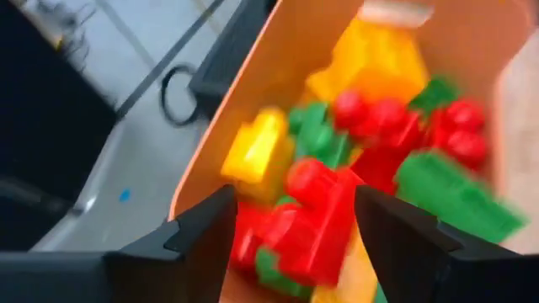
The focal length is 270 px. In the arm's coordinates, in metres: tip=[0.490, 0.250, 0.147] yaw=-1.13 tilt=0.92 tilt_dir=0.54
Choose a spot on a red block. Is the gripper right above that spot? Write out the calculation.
Red block: at (324, 223)
Going straight down, the gripper lands at: (302, 239)
Gap right in the image ≈ 0.014 m
Gap up in the image ≈ 0.009 m
Image right, in the arm's axes = (cos(yaw), sin(yaw)) = (cos(-1.13), sin(-1.13)) = (0.427, -0.904)
Image up, in the arm's axes = (-sin(yaw), cos(yaw)) = (0.904, 0.427)
Move = gap right × image right + gap up × image up = 0.014 × (0.427, -0.904) + 0.009 × (0.904, 0.427) = (0.014, -0.009) m
Goal = tip + move = (0.490, 0.250) + (0.014, -0.009) = (0.504, 0.241) m
Distance to move = √(0.014² + (-0.009)²) = 0.017 m
Lined up (within 0.02 m)? 0.017 < 0.02, so yes
